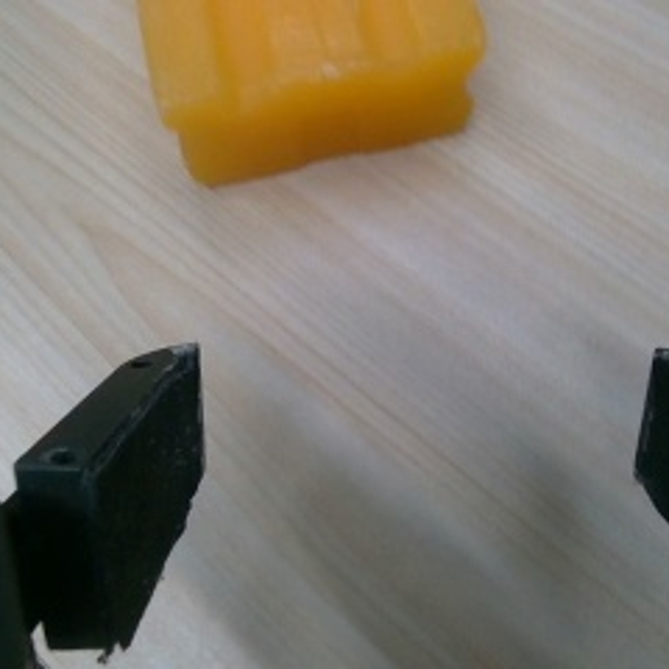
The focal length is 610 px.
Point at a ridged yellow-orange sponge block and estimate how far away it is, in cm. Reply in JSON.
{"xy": [299, 82], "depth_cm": 12.3}
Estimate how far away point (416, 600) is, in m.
0.12
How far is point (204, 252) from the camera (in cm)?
14.3
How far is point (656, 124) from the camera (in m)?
0.15
